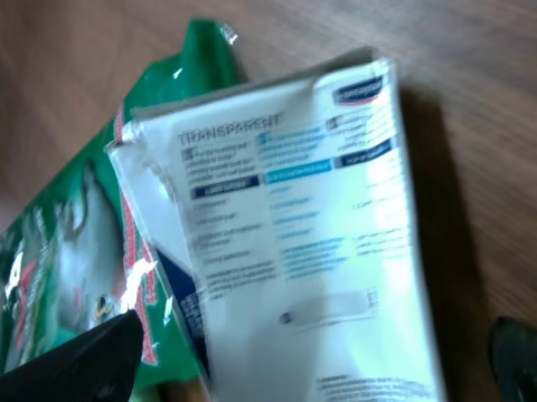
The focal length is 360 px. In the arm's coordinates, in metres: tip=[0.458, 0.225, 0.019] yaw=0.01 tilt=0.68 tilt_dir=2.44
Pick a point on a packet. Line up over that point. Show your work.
Packet: pixel (269, 160)
Going straight down, the gripper lands at: (326, 326)
Offset right in the image: about -0.012 m
Offset up in the image: about 0.045 m
Image right, in the arm's axes = (cos(yaw), sin(yaw)) = (cos(0.01), sin(0.01)) = (1.000, 0.010)
Image up, in the arm's axes = (-sin(yaw), cos(yaw)) = (-0.010, 1.000)
Move = offset right * image right + offset up * image up = -0.012 * (1.000, 0.010) + 0.045 * (-0.010, 1.000) = (-0.012, 0.045) m
New position = tip + move = (0.458, 0.225) + (-0.012, 0.045) = (0.446, 0.270) m
Length of the move = sqrt((-0.012)^2 + 0.045^2) = 0.047 m
Lined up already (within 0.02 m)? 0.047 >= 0.02, so no
